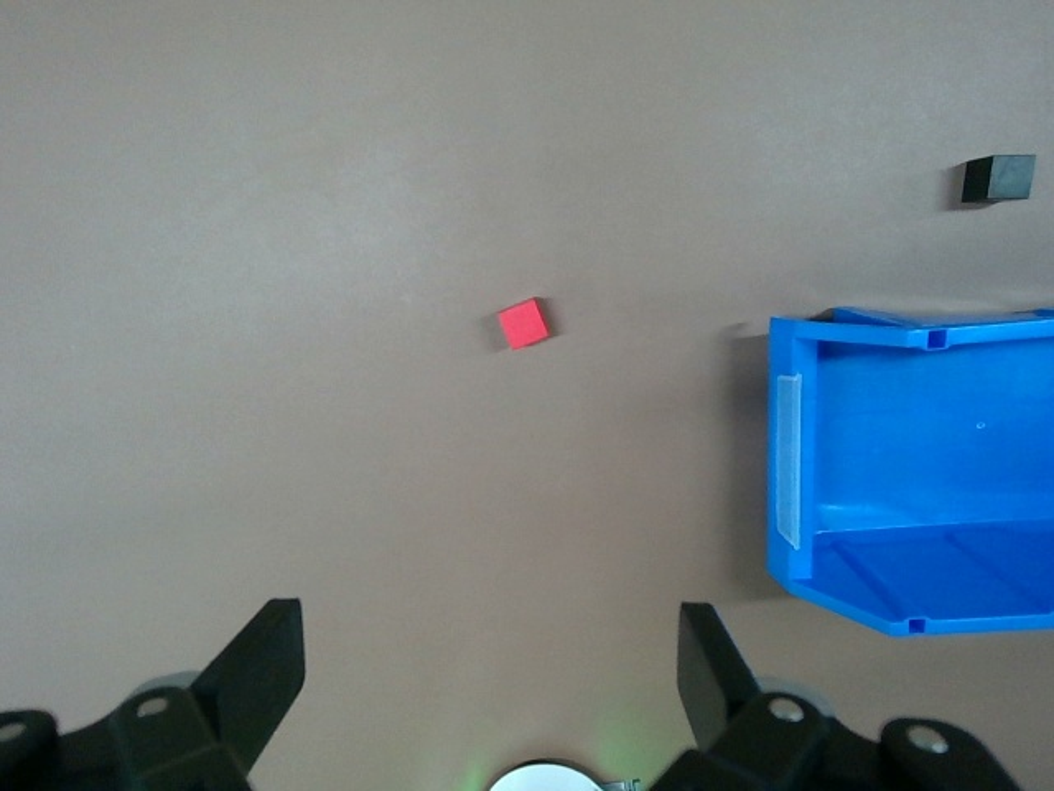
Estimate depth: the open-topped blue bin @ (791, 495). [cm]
Approx. 55.3 cm.

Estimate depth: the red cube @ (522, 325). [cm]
Approx. 56.6 cm.

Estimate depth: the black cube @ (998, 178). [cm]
Approx. 51.4 cm.

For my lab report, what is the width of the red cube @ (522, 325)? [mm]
Approx. 38 mm.

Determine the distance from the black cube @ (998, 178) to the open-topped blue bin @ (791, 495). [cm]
Approx. 30.7 cm.

